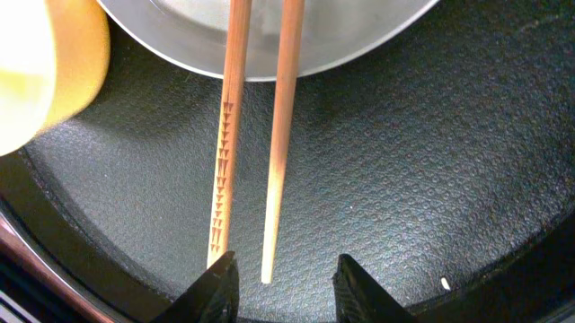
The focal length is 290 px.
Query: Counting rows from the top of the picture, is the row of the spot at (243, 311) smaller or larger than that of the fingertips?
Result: Larger.
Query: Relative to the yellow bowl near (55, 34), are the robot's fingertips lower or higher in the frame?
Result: Lower.
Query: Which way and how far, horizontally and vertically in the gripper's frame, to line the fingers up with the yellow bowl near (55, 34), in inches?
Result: Left by 3.6 in and up by 2.7 in.
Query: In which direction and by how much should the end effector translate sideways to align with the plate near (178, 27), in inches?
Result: Left by 2.0 in.
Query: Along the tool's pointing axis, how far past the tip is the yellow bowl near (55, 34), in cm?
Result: About 5.2 cm.
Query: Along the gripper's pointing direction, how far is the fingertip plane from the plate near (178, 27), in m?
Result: About 0.080 m.
